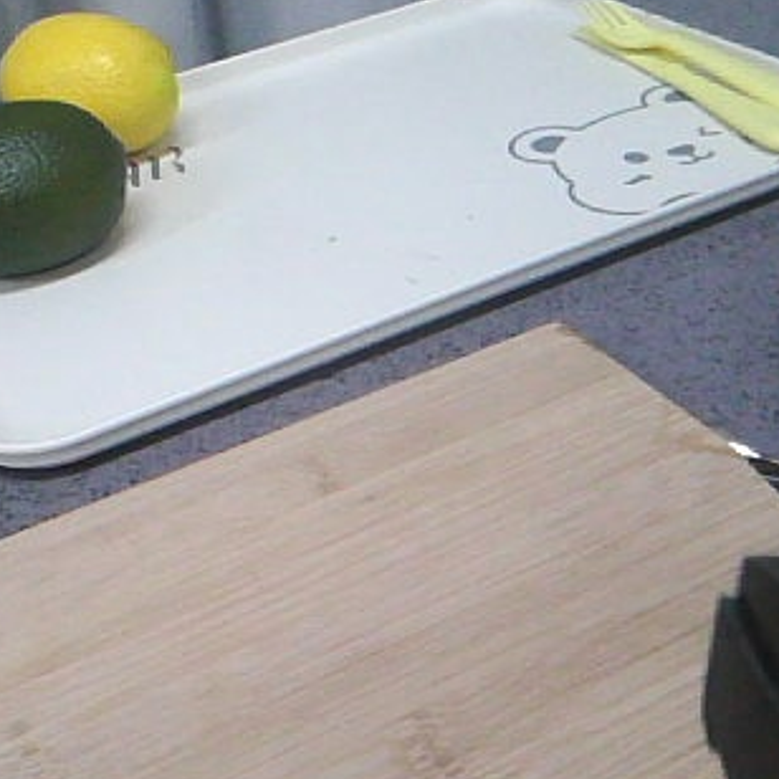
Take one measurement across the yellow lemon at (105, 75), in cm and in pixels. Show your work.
Real size ≈ 7.6 cm
Endpoints: (15, 38), (179, 106)
Size in pixels = sqrt((179 - 15)^2 + (106 - 38)^2) = 178 px
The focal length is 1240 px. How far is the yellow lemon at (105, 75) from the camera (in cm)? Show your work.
Depth = focal length * real size / size in pixels = 1240 * 7.6 / 178 = 52.9 cm
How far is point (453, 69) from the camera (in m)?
0.601
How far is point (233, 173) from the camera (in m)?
0.537
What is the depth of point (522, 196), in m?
0.485
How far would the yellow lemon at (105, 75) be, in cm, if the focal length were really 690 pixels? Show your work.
Depth = focal length * real size / size in pixels = 690 * 7.6 / 178 = 29.5 cm
